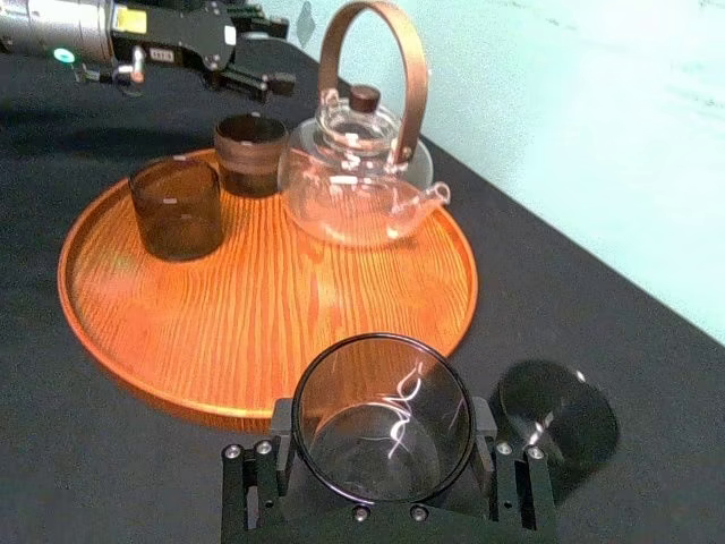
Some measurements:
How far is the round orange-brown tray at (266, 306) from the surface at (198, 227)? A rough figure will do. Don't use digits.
eight centimetres
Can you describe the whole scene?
A round orange-brown wooden tray sits on a black surface, holding a clear glass teapot with a brown handle and two dark cups. In the foreground, a gripper holds a see-through dark glass, with another dark glass to its right. Another robot gripper reaches in at the top left, and a pale blue-green wall is behind the table.
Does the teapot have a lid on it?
Yes, it has a lid.
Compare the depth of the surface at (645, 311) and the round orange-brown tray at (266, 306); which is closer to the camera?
the round orange-brown tray at (266, 306)
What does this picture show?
A gripper holds a see-through dark glass in front of a round wooden tray with a clear teapot and two dark cups on it.
